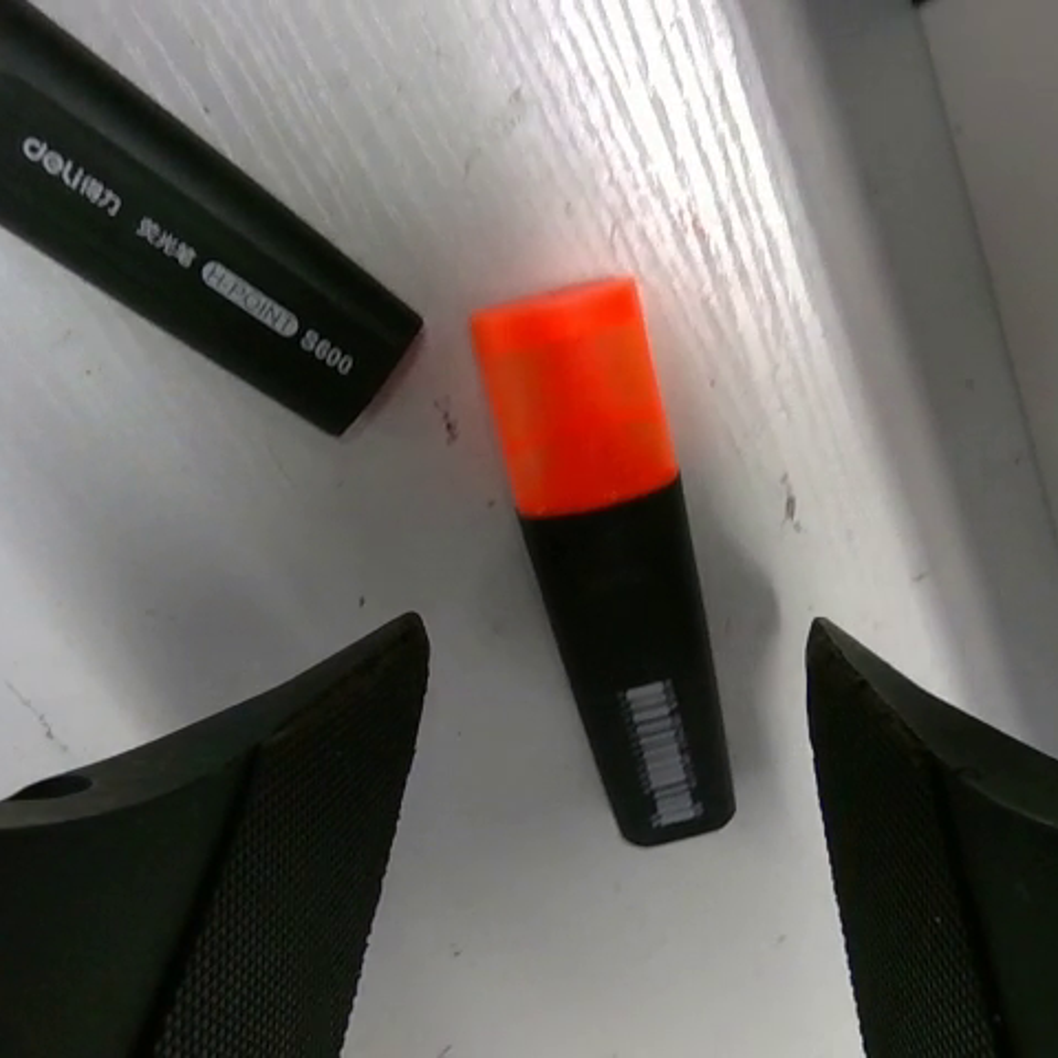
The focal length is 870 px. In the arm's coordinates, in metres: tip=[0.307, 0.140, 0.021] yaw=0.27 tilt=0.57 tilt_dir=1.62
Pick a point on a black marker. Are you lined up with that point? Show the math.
Black marker: at (58, 148)
Spot straight below the gripper: (612, 638)
Offset right in the picture ≈ -0.071 m
Offset up in the picture ≈ 0.077 m
Picture right, in the arm's axes = (cos(yaw), sin(yaw)) = (cos(0.27), sin(0.27)) = (0.964, 0.267)
Picture up, in the arm's axes = (-sin(yaw), cos(yaw)) = (-0.267, 0.964)
Move = offset right * picture right + offset up * picture up = -0.071 * (0.964, 0.267) + 0.077 * (-0.267, 0.964) = (-0.089, 0.055) m
Target = tip + move = (0.307, 0.140) + (-0.089, 0.055) = (0.218, 0.195) m
Length of the move = sqrt((-0.089)^2 + 0.055^2) = 0.105 m
Lined up (within 0.02 m)? 0.105 >= 0.02, so no
